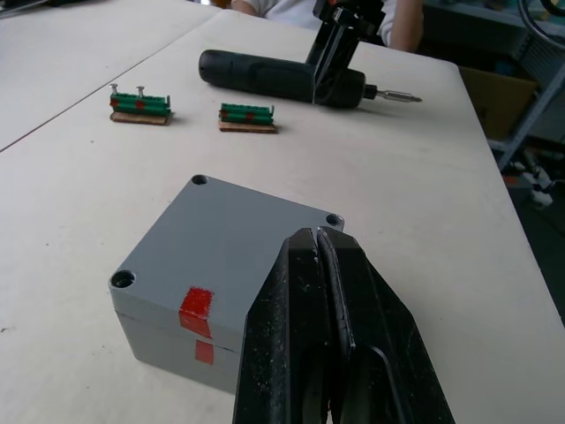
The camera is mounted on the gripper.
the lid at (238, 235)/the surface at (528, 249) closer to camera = the lid at (238, 235)
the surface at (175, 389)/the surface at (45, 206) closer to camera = the surface at (175, 389)
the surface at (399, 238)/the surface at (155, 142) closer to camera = the surface at (399, 238)
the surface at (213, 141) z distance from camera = 0.294 m
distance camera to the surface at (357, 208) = 0.257 m
